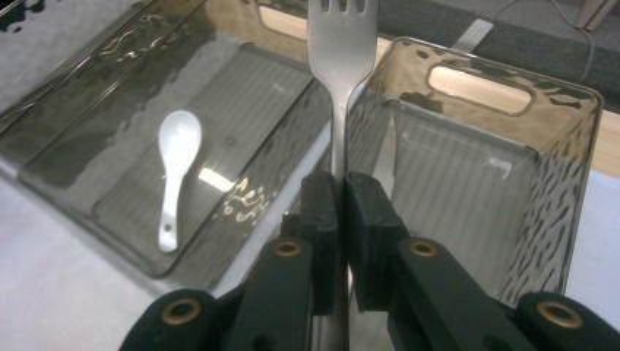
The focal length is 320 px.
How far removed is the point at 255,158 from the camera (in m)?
0.221

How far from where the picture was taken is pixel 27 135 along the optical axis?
266 millimetres

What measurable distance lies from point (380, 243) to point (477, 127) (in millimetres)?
278

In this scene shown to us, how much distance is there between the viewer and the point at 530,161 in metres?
0.284

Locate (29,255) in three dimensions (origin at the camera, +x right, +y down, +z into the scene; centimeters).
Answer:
(-25.1, 7.2, 28.4)

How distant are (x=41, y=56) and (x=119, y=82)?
0.155 meters

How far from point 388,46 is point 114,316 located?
1.028 ft

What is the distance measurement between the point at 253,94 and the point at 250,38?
0.080m

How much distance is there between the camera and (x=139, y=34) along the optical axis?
0.314 m

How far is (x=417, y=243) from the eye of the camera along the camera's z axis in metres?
0.069

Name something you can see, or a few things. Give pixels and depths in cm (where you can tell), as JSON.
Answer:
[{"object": "fork", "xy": [339, 50]}, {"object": "spoon", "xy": [176, 171], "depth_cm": 29.4}]

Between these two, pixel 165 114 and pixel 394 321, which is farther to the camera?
pixel 165 114

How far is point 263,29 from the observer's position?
13.99 inches

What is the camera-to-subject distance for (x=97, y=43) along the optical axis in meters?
0.415

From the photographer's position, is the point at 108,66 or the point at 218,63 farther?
the point at 218,63

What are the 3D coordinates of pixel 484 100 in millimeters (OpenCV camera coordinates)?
(152, -66, 274)

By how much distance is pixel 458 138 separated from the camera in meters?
0.301
